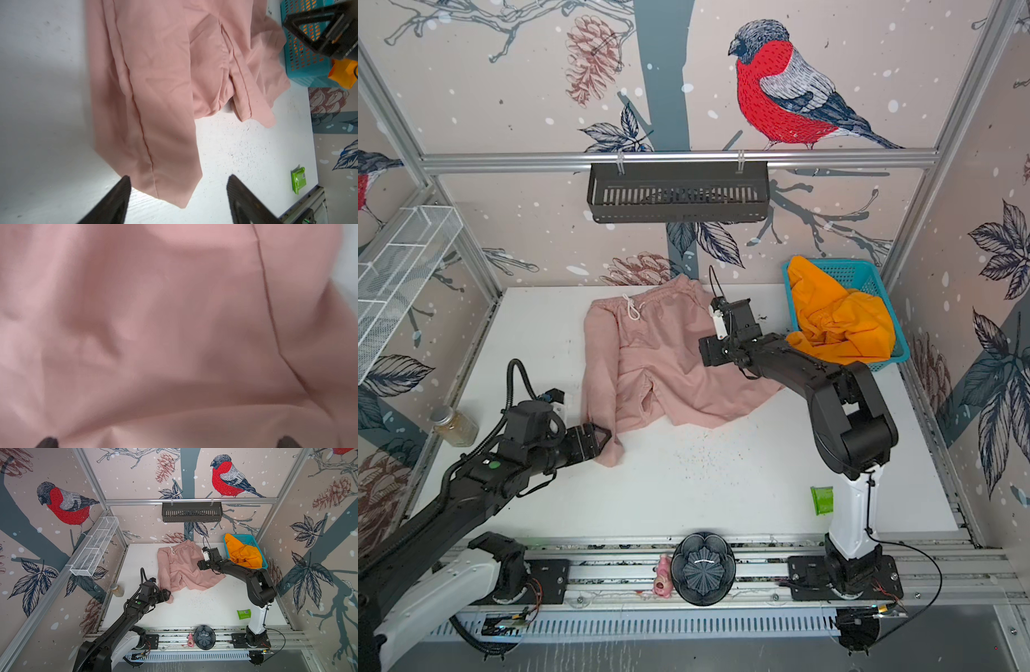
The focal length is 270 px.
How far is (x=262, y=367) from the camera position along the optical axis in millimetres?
166

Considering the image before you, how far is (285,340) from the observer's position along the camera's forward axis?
168 millimetres

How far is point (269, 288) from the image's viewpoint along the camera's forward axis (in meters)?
0.171

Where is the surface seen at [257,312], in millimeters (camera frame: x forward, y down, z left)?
(170, -14, -48)

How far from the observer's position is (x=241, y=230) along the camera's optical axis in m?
0.171

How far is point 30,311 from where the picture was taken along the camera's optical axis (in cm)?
14.9

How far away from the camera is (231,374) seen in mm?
164

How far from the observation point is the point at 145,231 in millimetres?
172

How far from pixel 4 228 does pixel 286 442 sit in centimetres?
18.8

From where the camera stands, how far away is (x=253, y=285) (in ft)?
0.564

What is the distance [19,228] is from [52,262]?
0.041 meters

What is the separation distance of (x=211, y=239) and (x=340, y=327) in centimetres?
9.1

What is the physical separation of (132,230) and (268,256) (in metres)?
0.089

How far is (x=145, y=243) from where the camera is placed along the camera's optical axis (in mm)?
171

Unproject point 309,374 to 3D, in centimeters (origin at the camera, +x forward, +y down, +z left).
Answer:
(16.4, 1.9, -7.4)

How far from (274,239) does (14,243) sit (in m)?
0.165

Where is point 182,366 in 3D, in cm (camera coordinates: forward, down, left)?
(16.3, 1.5, -0.2)

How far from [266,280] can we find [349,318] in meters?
0.052
